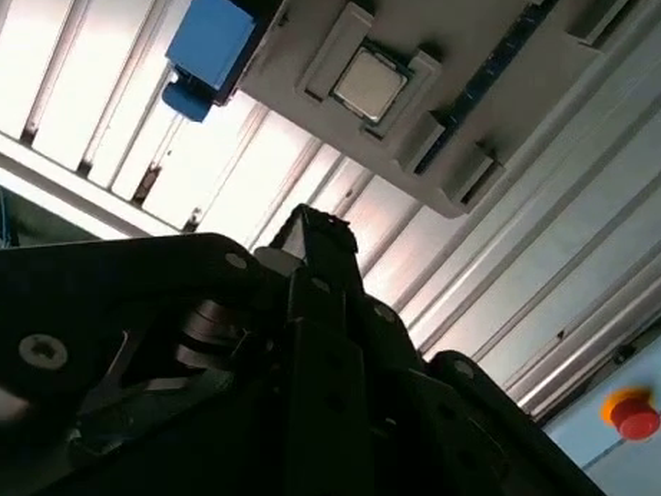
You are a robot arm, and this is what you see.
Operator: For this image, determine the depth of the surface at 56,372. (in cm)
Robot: 6.7cm
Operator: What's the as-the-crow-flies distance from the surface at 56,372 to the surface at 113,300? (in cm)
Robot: 1.9cm
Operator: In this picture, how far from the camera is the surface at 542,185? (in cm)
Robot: 38.3cm
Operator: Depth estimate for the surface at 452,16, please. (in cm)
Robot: 32.7cm
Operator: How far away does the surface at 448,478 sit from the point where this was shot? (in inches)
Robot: 3.1in
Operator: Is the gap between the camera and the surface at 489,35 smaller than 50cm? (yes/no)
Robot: yes
